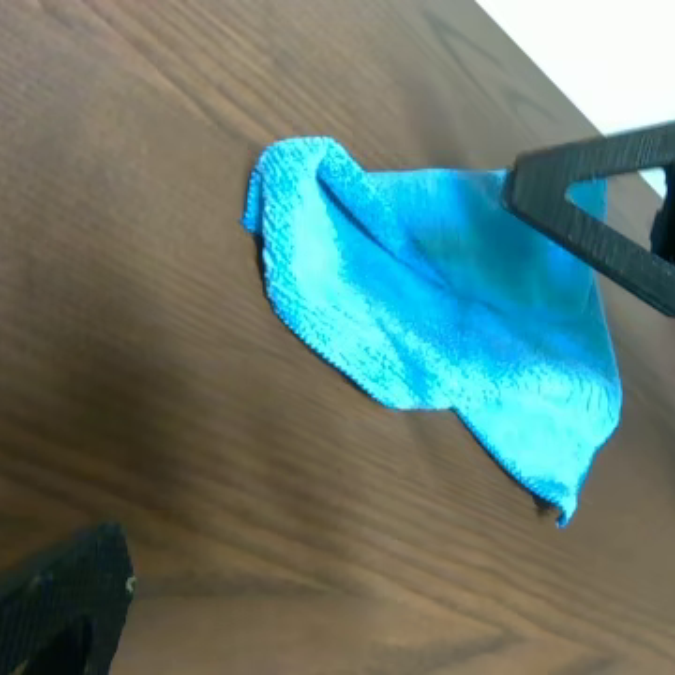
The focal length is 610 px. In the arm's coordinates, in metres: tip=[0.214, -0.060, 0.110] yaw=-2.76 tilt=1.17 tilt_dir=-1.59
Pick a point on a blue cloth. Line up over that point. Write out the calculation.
Blue cloth: pixel (432, 297)
Where the gripper would land: (103, 622)
Error right in the image ≈ 0.125 m
Error up in the image ≈ 0.171 m
Image right, in the arm's axes = (cos(yaw), sin(yaw)) = (cos(-2.76), sin(-2.76)) = (-0.928, -0.372)
Image up, in the arm's axes = (-sin(yaw), cos(yaw)) = (0.372, -0.928)
Move = error right × image right + error up × image up = 0.125 × (-0.928, -0.372) + 0.171 × (0.372, -0.928) = (-0.052, -0.205) m
Target = tip + move = (0.214, -0.060) + (-0.052, -0.205) = (0.162, -0.265) m
Length of the move = √((-0.052)² + (-0.205)²) = 0.211 m
Lined up already (within 0.02 m)? 0.211 ≥ 0.02, so no
